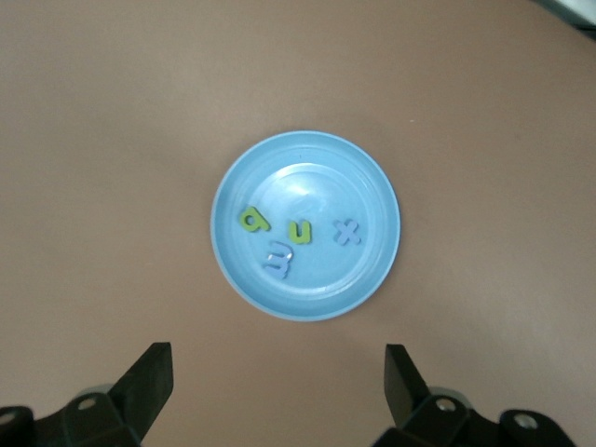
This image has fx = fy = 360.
width check, the blue plate at pixel x=304, y=214 vs 0.3 meters: is it wider
Reply YES or NO.
NO

